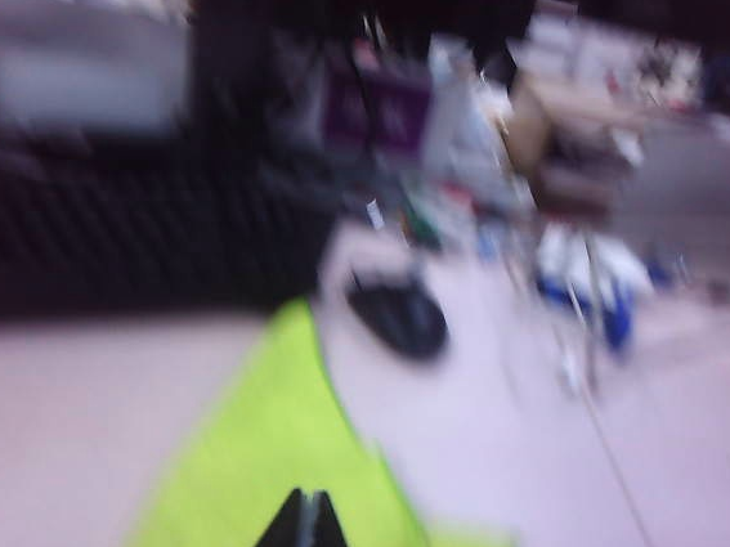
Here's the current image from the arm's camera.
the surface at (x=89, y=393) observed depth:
37.5 centimetres
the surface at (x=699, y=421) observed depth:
47.2 centimetres
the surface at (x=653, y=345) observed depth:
55.6 centimetres
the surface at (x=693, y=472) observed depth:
42.2 centimetres
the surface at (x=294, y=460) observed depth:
34.8 centimetres
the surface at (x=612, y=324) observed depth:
52.9 centimetres
